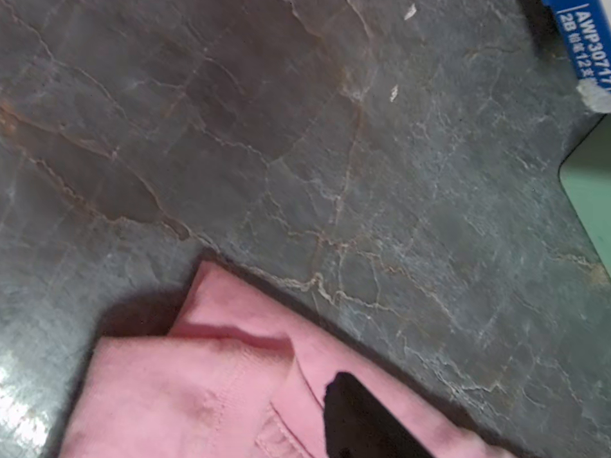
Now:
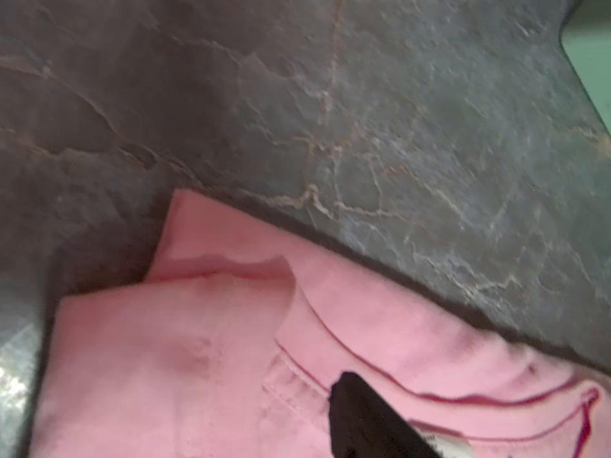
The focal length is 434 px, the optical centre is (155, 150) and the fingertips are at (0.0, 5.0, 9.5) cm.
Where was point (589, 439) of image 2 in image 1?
out of view
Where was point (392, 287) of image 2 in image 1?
[380, 373]
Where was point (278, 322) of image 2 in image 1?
[276, 388]
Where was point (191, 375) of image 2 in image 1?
[197, 421]
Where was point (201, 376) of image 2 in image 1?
[205, 423]
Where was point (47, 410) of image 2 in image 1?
[77, 428]
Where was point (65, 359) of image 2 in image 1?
[97, 388]
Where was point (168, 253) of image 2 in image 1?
[190, 314]
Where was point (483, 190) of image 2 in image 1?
[475, 299]
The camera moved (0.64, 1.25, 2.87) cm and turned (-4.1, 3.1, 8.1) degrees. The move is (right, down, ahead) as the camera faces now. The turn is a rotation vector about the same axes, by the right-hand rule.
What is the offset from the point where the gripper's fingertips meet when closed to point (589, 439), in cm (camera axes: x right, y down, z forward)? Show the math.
Match in image 1: out of view, so can't triangulate
Depth ≈ 18.4 cm
Right of the camera ≈ 18.5 cm
Down from the camera ≈ 11.5 cm
Offset = (right, down, depth) − fingertips = (18.5, 11.5, 18.4) − (0.0, 5.0, 9.5) = (18.5, 6.5, 8.9) cm
Between the fingers? no
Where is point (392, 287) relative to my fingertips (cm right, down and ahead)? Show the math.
Match in image 1: (380, 373)
Lens distortion: small
Corrected for the turn = (380, 373) rotated by (4.1, -3.1, -8.1) degrees = (370, 300)
Disparity in x = 370 − 392 = -22 px
Pixels from centre = 370 − 155 = 215 px
Depth = (focal length × move right − pixels from centre × move ahead) / disparity = (434 × 0.64 − 215 × 2.87) / (-22) = (277.76 − 617.05) / (-22) = -339.29 / (-22) = 15.4 cm
Right of the camera ≈ 8.4 cm
Down from the camera ≈ 4.6 cm
Offset = (right, down, depth) − fingertips = (8.4, 4.6, 15.4) − (0.0, 5.0, 9.5) = (8.4, -0.4, 5.9) cm
Between the fingers? no
